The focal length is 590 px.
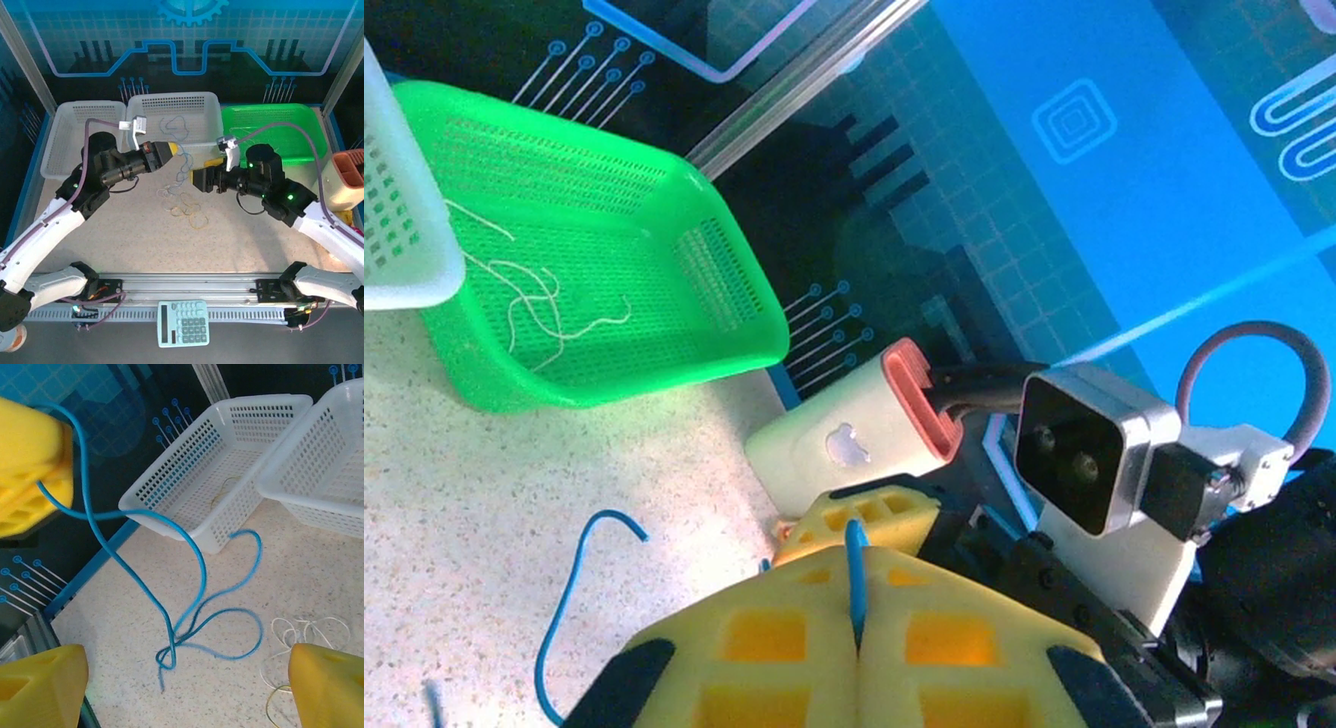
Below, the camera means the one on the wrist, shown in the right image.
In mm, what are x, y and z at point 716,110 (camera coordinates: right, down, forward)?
(-182, -345, 806)

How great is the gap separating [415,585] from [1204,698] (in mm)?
411

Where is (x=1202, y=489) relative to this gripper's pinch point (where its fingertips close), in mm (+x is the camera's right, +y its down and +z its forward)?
(91, -1, 60)

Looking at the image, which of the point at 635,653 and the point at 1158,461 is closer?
the point at 635,653

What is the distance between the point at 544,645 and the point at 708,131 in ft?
2.25

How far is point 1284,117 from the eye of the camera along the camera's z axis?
1.916 feet

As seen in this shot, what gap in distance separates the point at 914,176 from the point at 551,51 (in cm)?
42.7

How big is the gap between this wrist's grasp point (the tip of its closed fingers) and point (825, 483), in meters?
0.55

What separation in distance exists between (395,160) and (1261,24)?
0.76 meters

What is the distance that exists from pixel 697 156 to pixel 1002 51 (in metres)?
0.44

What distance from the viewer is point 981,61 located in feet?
2.33

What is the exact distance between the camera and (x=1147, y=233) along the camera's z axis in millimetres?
647

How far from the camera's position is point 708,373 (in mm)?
528

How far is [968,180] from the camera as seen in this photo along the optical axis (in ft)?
2.39

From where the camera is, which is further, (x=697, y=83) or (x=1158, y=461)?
(x=697, y=83)

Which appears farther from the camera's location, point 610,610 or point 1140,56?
point 1140,56

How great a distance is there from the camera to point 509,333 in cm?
48.4

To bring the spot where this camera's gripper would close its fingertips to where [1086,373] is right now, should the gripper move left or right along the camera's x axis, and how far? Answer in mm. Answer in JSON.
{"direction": "right", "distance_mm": 73}

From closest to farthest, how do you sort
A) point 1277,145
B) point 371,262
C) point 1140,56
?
point 371,262 → point 1277,145 → point 1140,56

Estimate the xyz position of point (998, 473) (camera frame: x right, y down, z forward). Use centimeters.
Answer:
(18.5, 13.7, 73.2)

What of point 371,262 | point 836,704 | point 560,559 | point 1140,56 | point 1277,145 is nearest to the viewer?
point 836,704

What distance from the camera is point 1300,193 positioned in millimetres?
584

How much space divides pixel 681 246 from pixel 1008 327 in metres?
0.41

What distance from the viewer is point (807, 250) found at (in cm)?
83.1

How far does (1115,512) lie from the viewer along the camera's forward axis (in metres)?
0.17

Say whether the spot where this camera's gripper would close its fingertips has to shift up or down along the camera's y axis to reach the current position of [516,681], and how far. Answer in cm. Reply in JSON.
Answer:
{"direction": "down", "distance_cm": 16.9}

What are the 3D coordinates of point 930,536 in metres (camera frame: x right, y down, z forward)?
(0.028, 0.061, 0.207)
